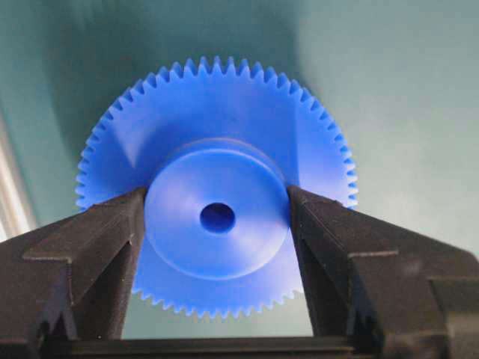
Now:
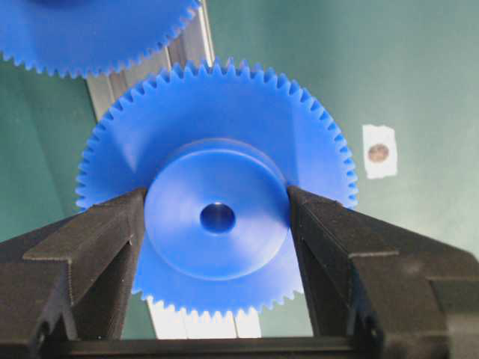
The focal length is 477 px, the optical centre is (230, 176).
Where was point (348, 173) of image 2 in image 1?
moved
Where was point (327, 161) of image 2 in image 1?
moved
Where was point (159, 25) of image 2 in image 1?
out of view
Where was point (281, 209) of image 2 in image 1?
moved
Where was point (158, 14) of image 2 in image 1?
out of view
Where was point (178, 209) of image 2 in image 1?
moved
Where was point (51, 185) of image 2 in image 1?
out of view
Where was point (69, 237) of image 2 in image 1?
on the gripper
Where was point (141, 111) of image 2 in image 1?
moved
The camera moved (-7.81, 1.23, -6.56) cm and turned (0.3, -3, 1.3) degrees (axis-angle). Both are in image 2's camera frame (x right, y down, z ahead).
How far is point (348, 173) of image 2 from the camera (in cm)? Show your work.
Same point in image 1: it moved, so can't triangulate
Estimated depth ≈ 16.7 cm
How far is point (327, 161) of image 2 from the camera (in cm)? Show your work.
Same point in image 1: it moved, so can't triangulate
Estimated depth ≈ 16.5 cm
